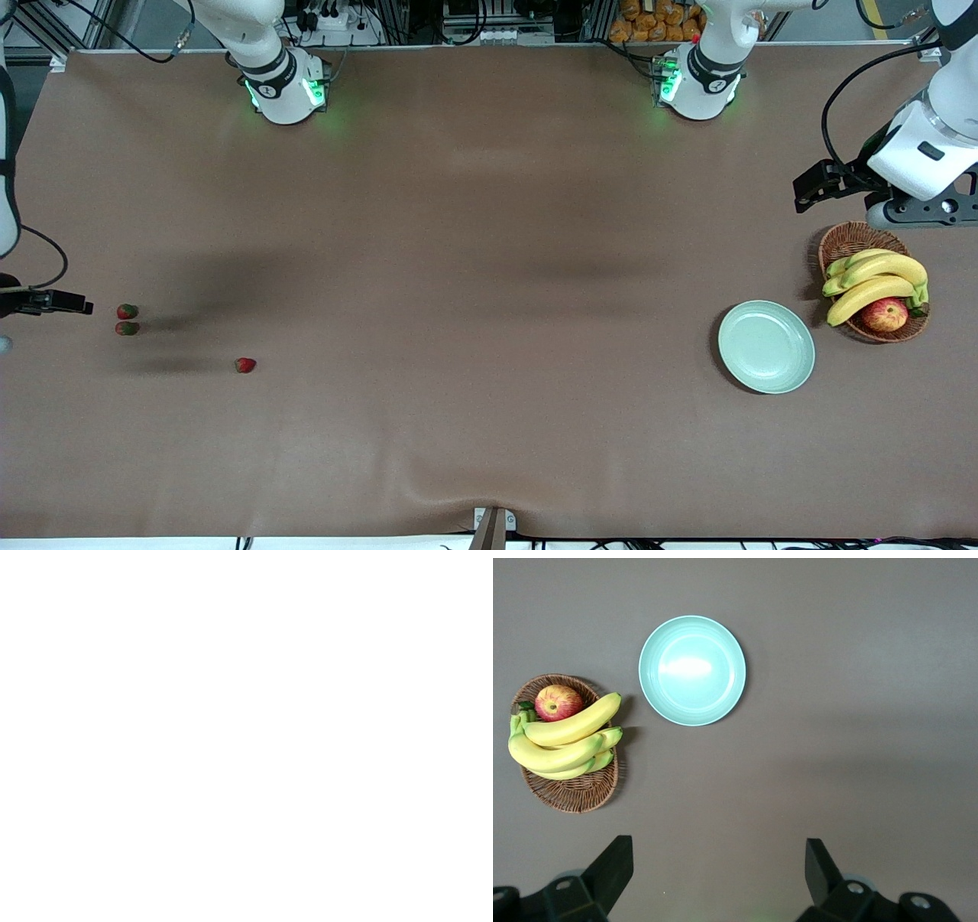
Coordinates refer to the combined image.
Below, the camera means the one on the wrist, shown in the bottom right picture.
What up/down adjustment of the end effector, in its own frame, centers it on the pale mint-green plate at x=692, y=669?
Up: 166 millimetres.

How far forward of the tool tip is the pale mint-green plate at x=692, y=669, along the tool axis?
406 millimetres.

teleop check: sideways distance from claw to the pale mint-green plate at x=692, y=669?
Left: 76 millimetres.

